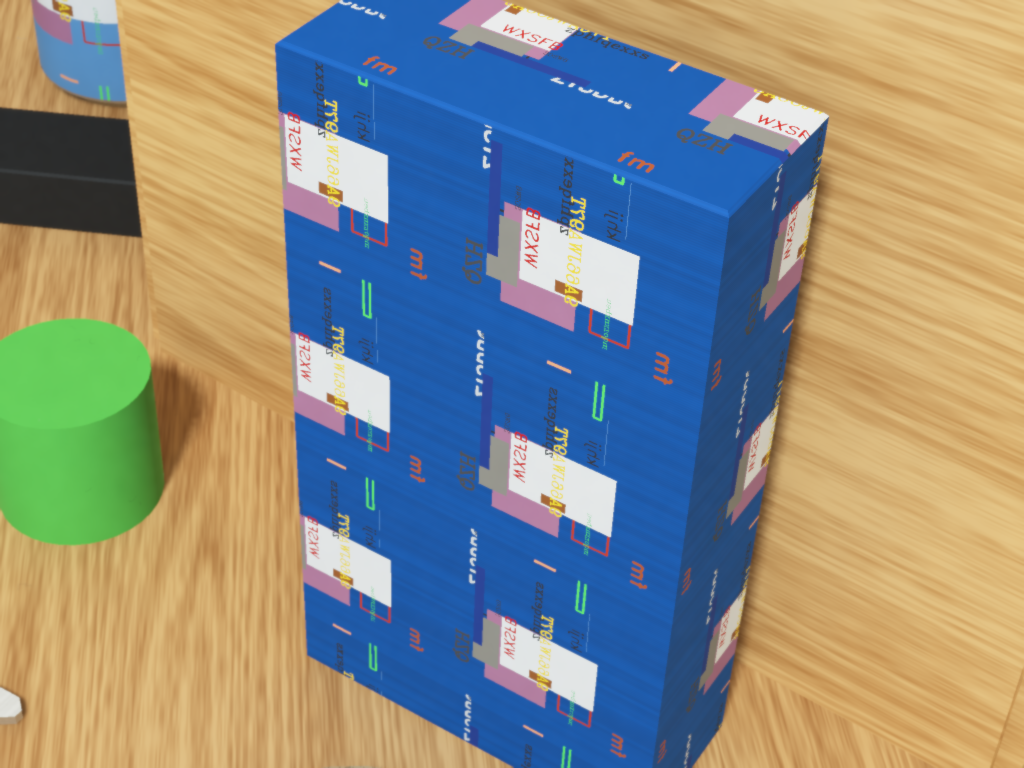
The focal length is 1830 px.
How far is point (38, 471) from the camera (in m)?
0.456
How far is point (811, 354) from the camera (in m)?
0.384
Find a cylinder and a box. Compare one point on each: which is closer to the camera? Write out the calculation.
Cylinder: pixel (77, 432), depth ≈ 44.8 cm
Box: pixel (533, 368), depth ≈ 34.5 cm
Comparison: 34.5 < 44.8
Answer: box
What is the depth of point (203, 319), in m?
0.511
